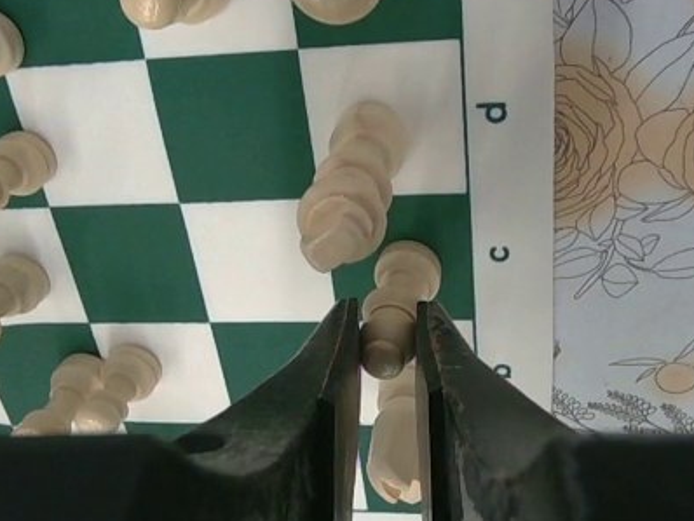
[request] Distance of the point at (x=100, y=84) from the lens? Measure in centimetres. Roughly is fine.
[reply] Approx. 17 centimetres.
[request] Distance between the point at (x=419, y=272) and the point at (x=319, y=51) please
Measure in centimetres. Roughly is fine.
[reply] Approx. 6 centimetres.
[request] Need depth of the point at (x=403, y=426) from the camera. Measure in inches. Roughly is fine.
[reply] Approx. 7 inches.
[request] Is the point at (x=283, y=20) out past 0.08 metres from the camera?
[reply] Yes.
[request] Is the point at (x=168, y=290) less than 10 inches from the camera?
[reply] Yes.
